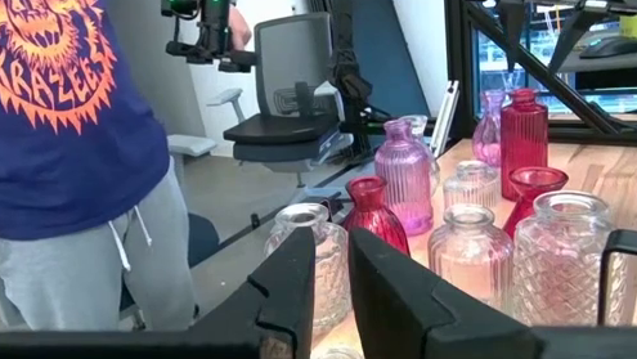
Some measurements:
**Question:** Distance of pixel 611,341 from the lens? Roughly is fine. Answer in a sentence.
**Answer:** Seen from the camera, pixel 611,341 lies at a depth of 4cm.

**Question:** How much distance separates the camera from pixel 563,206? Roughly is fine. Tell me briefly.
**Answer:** From the viewpoint of this photo, pixel 563,206 is 25cm away.

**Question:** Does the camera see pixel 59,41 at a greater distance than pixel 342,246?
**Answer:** Yes

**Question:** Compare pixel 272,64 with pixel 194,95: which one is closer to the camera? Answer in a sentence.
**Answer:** For pixel 272,64 versus pixel 194,95, closer to the camera is pixel 272,64.

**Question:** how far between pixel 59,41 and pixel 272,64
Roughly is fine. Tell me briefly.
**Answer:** From pixel 59,41 to pixel 272,64 it is 182cm.

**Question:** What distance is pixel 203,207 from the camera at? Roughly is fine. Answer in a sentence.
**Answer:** The distance between the camera and pixel 203,207 comes out to 297cm.

